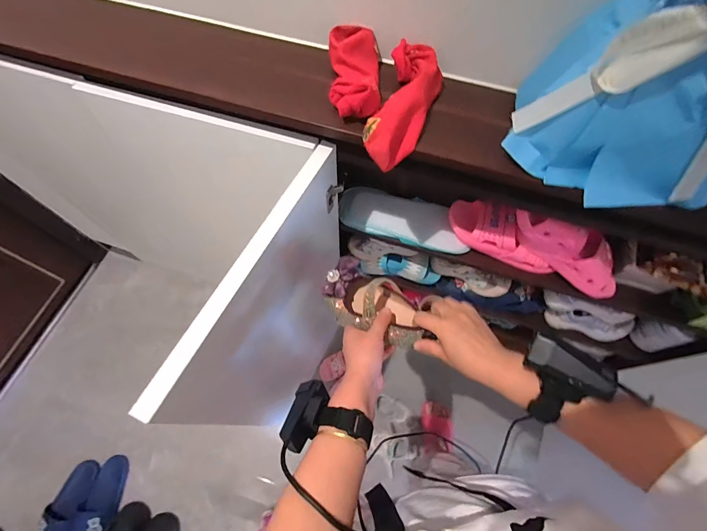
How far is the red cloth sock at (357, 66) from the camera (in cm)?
46.5
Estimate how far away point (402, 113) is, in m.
0.428
